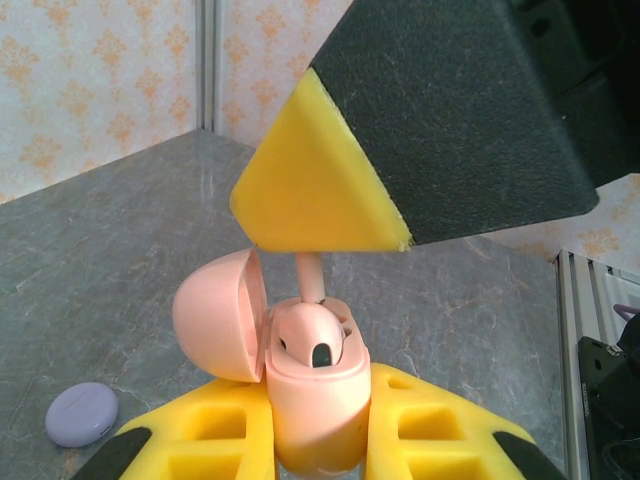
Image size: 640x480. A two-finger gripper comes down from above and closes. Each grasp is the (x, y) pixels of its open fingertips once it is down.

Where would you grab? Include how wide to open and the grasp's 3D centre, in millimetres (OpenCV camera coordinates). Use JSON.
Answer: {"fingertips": [[31, 444], [131, 396]], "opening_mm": 71, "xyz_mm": [-184, 142, 311]}

